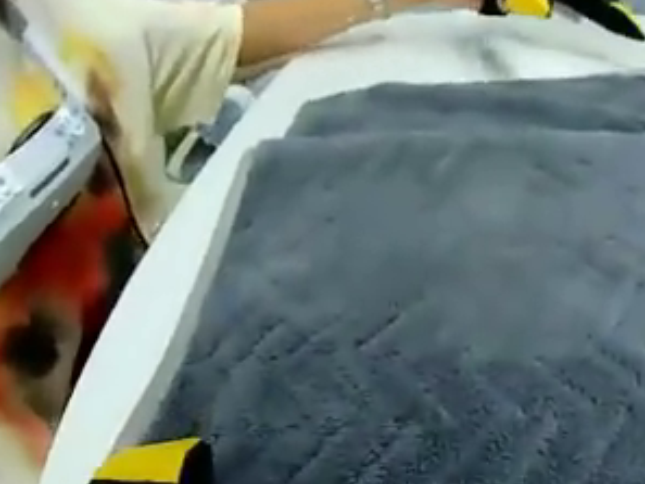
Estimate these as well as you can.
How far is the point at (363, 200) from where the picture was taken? Approximately 19.6 cm.
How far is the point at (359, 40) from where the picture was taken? Approximately 51.6 cm.
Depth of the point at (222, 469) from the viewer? Approximately 12.0 cm.
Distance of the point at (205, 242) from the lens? Approximately 24.0 cm.
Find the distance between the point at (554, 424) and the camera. Approximately 10.3 cm.
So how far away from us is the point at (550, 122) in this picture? Approximately 25.2 cm.
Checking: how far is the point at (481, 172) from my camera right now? Approximately 19.3 cm.
